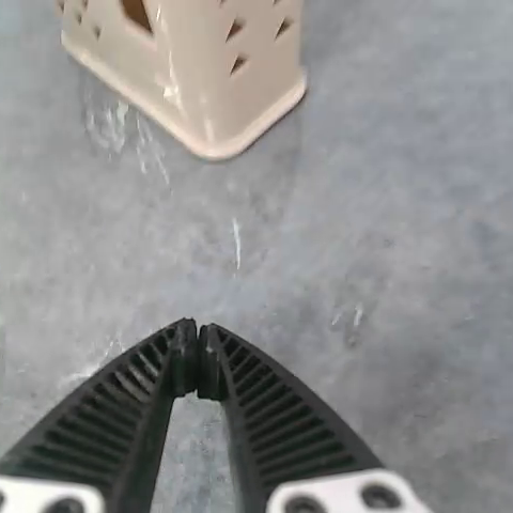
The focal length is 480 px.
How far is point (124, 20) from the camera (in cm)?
20.4
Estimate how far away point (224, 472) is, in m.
0.173
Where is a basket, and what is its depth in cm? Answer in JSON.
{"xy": [193, 70], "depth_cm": 20.0}
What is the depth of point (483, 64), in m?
0.236
